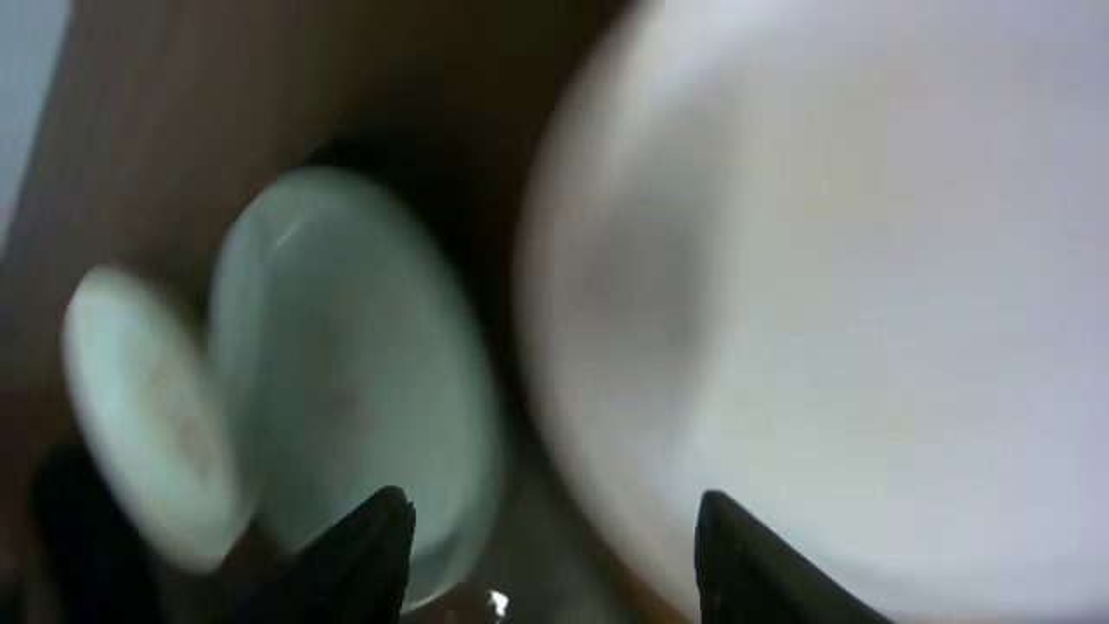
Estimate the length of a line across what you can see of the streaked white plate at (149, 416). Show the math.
Physical size ≈ 20.0 cm
Edge pixels: (95, 268), (207, 570)
Size in pixels = sqrt((207 - 95)^2 + (570 - 268)^2) = 322 px
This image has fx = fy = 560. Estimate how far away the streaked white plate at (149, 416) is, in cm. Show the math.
Distance = focal length * physical size / size in pixels = 560 * 20.0 / 322 = 34.8 cm
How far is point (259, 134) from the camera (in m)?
0.286
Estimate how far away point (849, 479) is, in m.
0.147
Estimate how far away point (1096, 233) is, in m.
0.113
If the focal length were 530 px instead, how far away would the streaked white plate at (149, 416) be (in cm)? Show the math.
Distance = focal length * physical size / size in pixels = 530 * 20.0 / 322 = 32.9 cm
